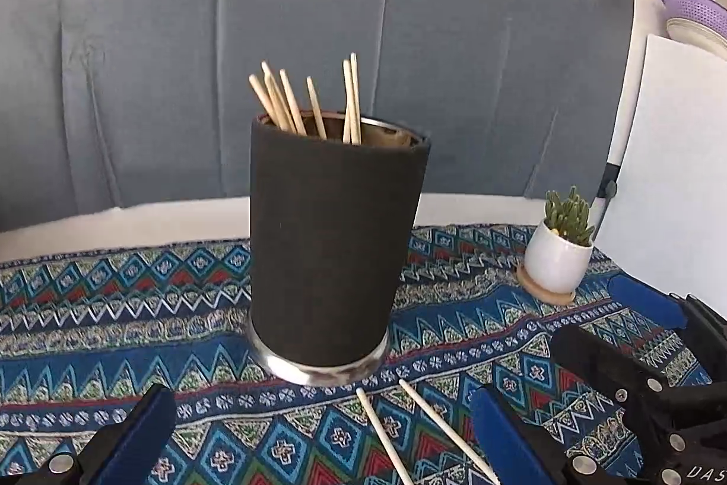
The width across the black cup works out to 96 mm.
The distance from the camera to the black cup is 197 mm.
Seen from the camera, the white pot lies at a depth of 330 mm.
